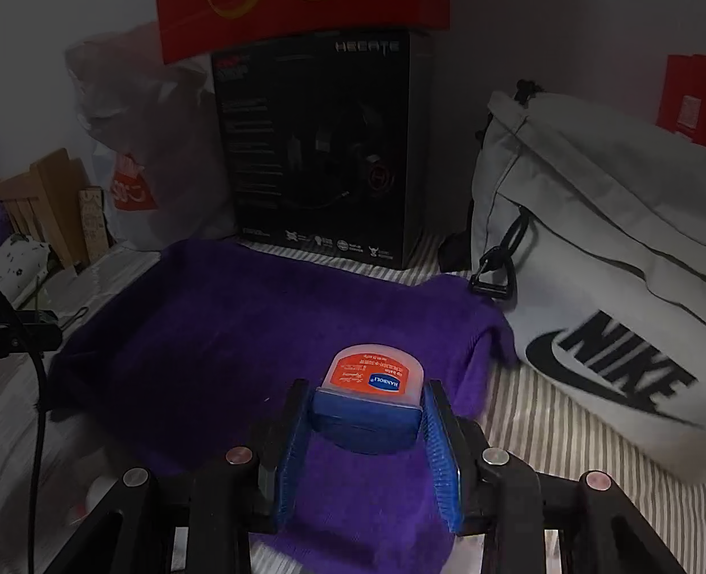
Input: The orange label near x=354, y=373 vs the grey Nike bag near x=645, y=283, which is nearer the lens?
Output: The orange label.
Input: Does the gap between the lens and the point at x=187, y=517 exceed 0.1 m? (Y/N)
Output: N.
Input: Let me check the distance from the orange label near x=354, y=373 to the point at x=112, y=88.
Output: About 0.36 m.
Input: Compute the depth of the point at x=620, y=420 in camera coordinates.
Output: About 0.17 m.
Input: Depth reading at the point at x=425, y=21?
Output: About 0.21 m.
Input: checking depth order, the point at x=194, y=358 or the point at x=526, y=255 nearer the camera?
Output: The point at x=526, y=255.
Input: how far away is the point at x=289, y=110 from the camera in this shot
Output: About 0.30 m.
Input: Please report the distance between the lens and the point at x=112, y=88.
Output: About 0.25 m.
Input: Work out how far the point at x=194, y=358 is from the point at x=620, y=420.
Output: About 0.33 m.
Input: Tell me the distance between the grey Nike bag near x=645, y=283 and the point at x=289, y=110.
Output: About 0.32 m.
